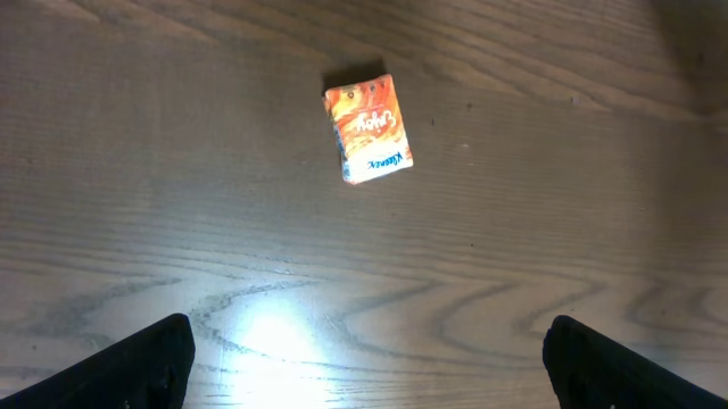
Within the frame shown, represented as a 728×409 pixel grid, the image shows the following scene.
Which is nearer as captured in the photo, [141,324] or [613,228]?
[141,324]

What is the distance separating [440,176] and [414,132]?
4.6 cm

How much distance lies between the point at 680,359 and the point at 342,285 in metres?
0.425

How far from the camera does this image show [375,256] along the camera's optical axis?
0.324 metres

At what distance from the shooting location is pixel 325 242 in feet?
1.022

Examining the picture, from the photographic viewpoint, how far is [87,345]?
275mm

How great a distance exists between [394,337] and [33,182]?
11.92 inches

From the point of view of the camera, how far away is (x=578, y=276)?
0.382 m

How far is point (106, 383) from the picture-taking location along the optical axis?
68 millimetres

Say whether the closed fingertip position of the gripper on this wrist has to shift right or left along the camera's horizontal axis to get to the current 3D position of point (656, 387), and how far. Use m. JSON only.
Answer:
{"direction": "right", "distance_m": 0.049}

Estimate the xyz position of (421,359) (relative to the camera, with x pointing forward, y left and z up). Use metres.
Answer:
(0.346, -0.051, -0.145)

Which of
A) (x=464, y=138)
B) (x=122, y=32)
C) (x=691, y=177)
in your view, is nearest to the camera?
(x=122, y=32)

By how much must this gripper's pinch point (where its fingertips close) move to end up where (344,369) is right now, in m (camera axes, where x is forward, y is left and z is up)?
(0.233, 0.019, -0.113)

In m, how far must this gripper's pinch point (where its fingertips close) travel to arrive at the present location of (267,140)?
0.227

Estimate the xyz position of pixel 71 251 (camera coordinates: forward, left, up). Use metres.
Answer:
(0.265, 0.214, -0.033)

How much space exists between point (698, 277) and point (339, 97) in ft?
1.535

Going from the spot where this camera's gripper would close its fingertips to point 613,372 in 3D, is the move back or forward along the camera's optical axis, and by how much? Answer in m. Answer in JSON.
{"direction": "back", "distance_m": 0.026}

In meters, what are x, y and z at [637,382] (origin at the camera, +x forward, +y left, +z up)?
(0.064, -0.047, -0.031)

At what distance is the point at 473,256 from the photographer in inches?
13.72

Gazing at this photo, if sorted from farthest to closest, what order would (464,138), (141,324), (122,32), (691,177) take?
(691,177) > (464,138) > (141,324) > (122,32)

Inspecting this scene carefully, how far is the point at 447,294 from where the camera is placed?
34.6cm

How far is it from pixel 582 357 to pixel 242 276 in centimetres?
26.4

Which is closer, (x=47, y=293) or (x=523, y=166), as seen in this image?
(x=47, y=293)

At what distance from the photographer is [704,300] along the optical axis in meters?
0.433

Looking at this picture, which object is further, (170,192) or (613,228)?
(613,228)

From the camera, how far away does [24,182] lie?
253mm

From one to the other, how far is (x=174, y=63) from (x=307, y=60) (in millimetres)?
97
